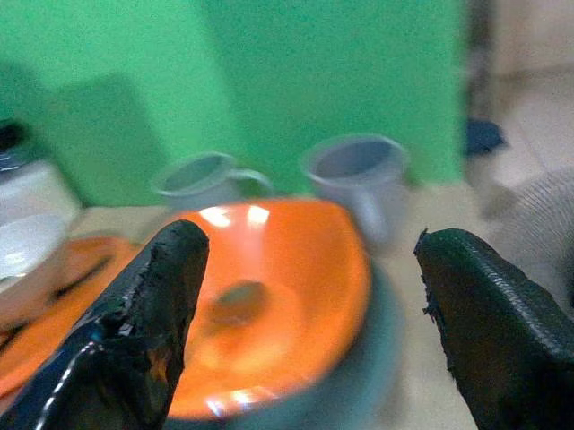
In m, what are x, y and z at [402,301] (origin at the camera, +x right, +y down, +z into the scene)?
(0.084, 0.066, 0.265)

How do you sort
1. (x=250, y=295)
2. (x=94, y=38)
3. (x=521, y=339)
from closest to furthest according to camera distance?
1. (x=521, y=339)
2. (x=250, y=295)
3. (x=94, y=38)

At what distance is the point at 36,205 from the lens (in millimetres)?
487

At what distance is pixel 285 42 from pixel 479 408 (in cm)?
32.7

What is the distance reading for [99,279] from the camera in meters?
0.387

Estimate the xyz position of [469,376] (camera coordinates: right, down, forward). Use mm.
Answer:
(39, 35, 77)

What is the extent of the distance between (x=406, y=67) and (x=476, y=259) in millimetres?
279

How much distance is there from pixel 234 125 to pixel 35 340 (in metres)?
0.283

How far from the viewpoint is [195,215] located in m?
0.321

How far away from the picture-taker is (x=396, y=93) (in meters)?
0.329

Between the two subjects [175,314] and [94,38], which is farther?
[94,38]

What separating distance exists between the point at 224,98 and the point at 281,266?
19.6 cm

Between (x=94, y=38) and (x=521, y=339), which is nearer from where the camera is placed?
(x=521, y=339)

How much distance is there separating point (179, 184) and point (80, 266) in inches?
5.71

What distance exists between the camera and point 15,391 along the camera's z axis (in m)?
0.279

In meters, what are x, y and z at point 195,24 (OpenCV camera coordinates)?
(-0.088, -0.179, 0.348)

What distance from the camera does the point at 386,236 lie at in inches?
11.71

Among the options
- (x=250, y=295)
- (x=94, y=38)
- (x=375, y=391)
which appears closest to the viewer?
(x=375, y=391)

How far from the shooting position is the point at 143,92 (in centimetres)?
41.1

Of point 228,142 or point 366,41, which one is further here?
point 228,142

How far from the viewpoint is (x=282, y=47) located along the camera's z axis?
33.6 cm

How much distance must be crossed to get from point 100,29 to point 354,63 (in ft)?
0.880

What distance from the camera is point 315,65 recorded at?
337 millimetres
